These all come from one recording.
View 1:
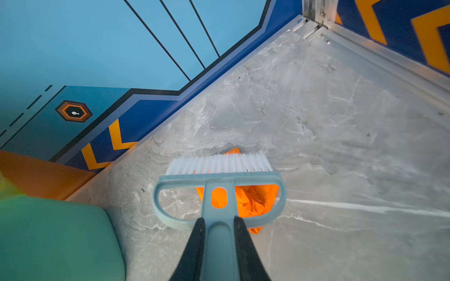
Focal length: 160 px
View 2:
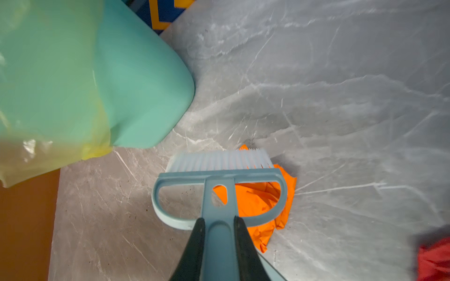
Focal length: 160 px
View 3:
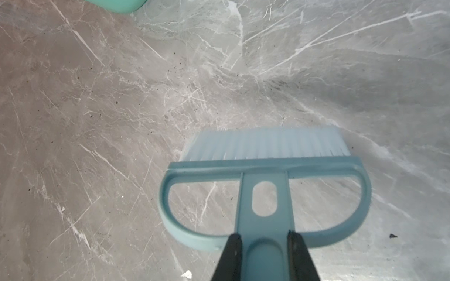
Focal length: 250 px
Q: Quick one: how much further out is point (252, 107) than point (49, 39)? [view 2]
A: By about 11.5 cm.
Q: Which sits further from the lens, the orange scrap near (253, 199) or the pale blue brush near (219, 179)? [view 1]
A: The orange scrap is farther.
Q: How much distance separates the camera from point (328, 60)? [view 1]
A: The camera is 22.5 cm from point (328, 60).
